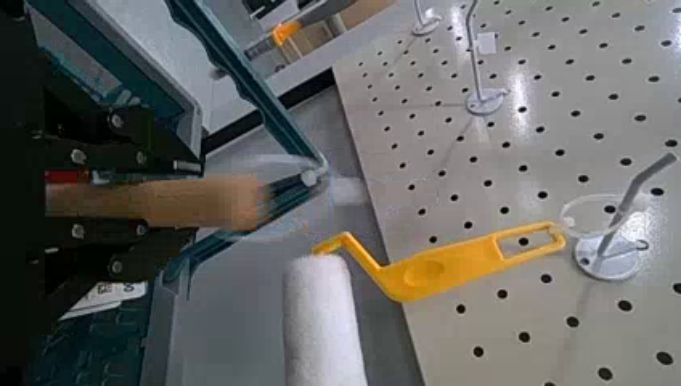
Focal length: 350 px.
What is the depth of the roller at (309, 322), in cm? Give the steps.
Actual size ≈ 4.0 cm
Edges: (283, 324), (355, 319)
Size in the image = √((355 − 283)² + (324 − 319)²) = 72 px
Distance = focal length × actual size ÷ size in the image = 350 × 4.0 ÷ 72 = 19.4 cm
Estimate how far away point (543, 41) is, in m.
0.341
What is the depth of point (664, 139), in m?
0.240
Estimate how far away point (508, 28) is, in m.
0.374
